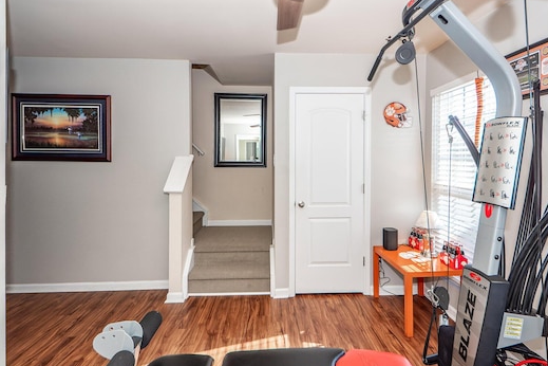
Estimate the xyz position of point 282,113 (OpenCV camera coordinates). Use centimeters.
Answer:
(9, -69, 345)

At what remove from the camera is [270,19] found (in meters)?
2.68

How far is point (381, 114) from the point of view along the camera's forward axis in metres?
3.47

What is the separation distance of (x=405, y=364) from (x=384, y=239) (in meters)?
2.00

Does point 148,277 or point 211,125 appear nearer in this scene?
point 148,277

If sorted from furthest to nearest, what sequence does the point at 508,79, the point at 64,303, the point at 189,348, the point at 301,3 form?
the point at 64,303 → the point at 189,348 → the point at 301,3 → the point at 508,79

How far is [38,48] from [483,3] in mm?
3791

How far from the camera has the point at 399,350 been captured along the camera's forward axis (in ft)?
7.79

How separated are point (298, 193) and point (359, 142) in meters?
0.81

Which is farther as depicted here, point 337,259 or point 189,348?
point 337,259

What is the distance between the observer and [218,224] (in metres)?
5.07

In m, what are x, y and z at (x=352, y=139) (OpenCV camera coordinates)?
(0.80, -0.44, 3.47)

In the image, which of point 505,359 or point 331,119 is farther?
point 331,119

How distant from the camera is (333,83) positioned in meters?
3.45

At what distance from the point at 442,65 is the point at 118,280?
3898 millimetres

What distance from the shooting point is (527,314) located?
4.13 ft

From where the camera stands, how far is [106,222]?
3687 mm

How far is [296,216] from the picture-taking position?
11.3 feet

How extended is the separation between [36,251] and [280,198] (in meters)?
2.64

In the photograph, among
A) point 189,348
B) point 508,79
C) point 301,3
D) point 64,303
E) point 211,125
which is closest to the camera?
point 508,79

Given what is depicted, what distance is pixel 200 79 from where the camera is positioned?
496cm

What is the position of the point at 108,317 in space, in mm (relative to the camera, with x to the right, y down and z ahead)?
(-1475, 1205, 3041)

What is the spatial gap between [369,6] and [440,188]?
176 cm
